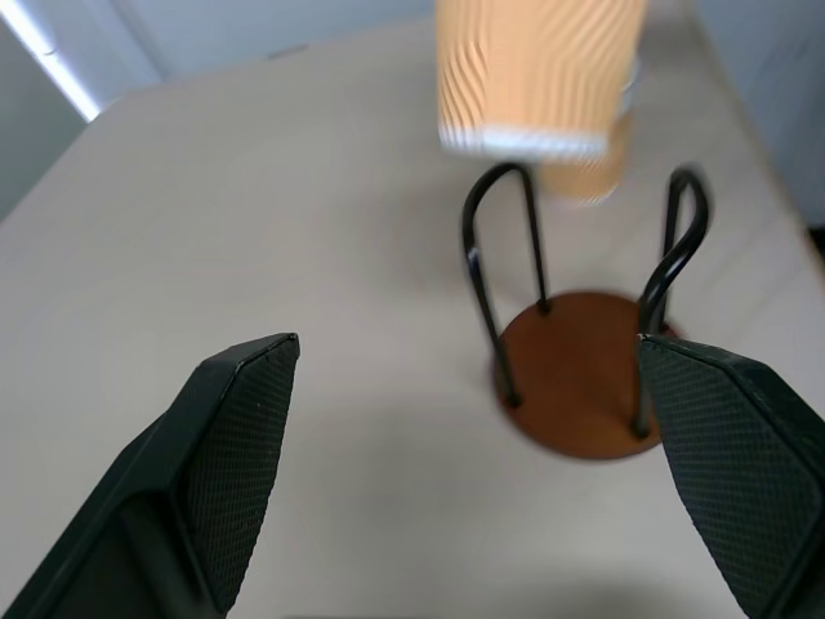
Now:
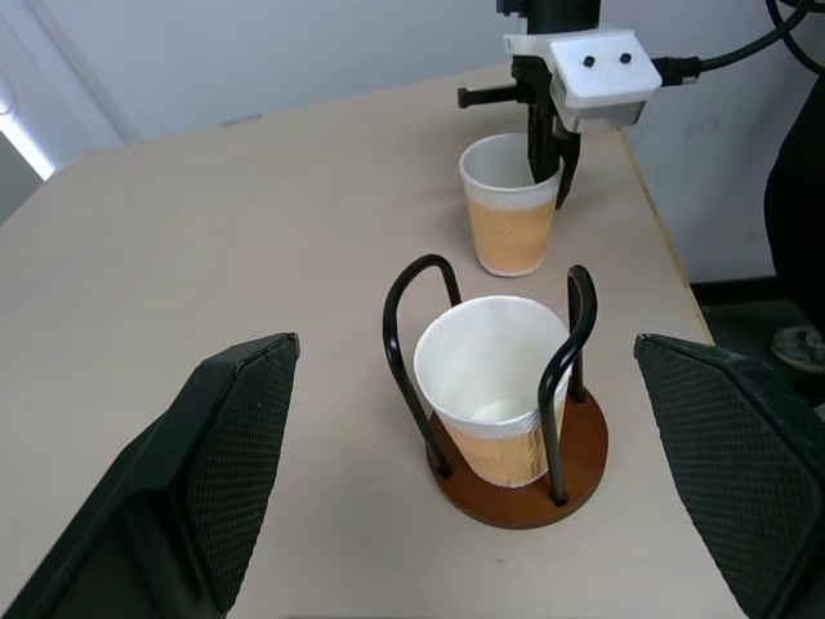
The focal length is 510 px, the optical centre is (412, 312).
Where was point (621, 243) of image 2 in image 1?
[706, 165]
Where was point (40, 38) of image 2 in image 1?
out of view
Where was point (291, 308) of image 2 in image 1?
[344, 239]
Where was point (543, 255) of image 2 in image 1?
[616, 180]
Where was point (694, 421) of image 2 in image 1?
on the gripper
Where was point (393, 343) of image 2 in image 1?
[471, 254]
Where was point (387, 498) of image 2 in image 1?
[451, 429]
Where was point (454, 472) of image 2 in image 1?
[525, 401]
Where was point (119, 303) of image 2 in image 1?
[168, 237]
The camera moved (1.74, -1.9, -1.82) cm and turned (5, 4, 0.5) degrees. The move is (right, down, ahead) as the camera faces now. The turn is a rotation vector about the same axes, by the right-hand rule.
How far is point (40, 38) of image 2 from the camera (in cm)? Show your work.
In image 1: out of view, so can't triangulate
Depth ≈ 77.6 cm
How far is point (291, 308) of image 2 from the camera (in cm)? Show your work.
In image 1: (344, 239)
Lens distortion: small
Without the rotation = (344, 239) rotated by (-5, -4, -0.5) degrees = (308, 284)
Shift in y = 284 - 308 = -24 px
Pixels from centre = 284 - 312 = -28 px
Depth = (focal length × move down - pixels from centre × move ahead) / shift = (510 × (-1.9) - (-28) × (-1.82)) / (-24) = (-969 - 50.96) / (-24) = -1019.96 / (-24) = 42.5 cm
